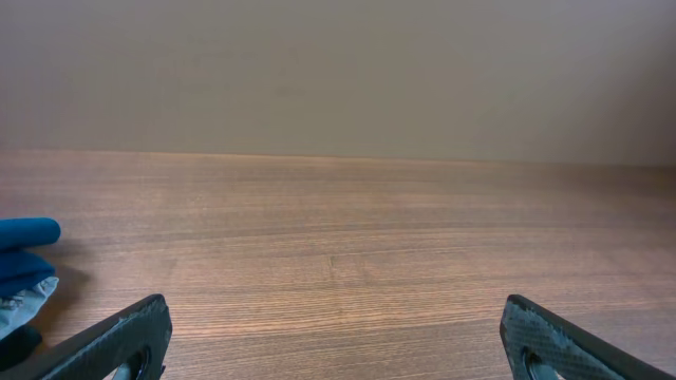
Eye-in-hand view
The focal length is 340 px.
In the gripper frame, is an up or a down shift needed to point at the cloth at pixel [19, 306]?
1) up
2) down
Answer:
2
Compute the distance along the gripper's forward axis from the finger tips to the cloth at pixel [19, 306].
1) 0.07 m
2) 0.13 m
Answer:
2
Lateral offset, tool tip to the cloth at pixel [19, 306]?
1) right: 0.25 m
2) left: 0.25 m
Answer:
2
